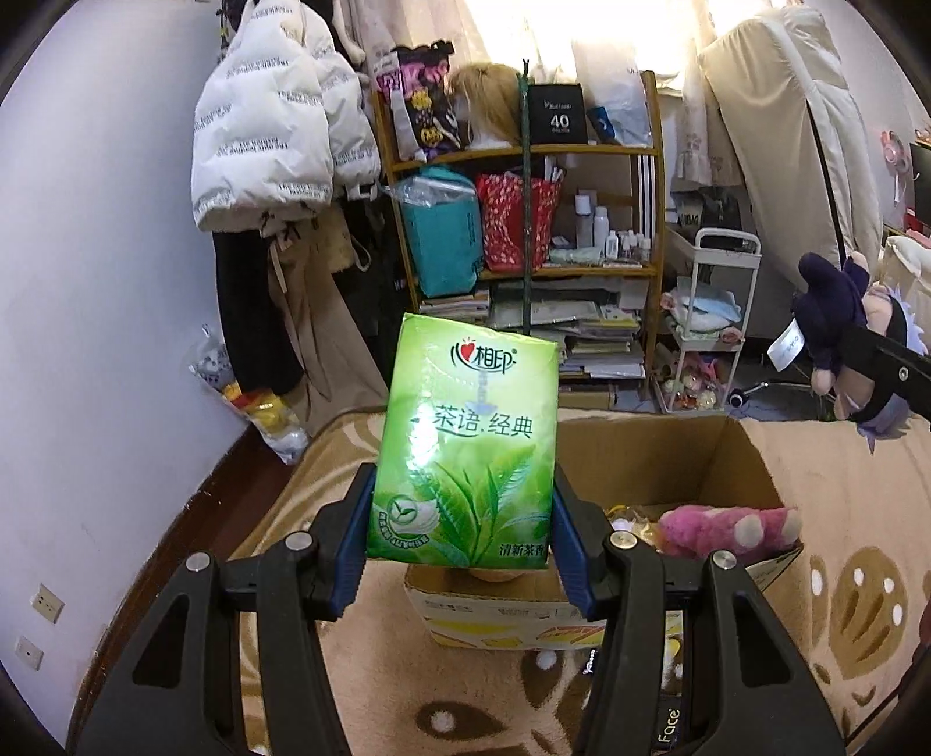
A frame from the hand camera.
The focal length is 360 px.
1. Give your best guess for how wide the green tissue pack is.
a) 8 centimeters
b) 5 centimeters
b) 5 centimeters
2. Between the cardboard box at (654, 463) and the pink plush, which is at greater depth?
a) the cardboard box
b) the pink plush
a) the cardboard box
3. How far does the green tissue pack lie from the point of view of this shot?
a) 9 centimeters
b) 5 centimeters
a) 9 centimeters
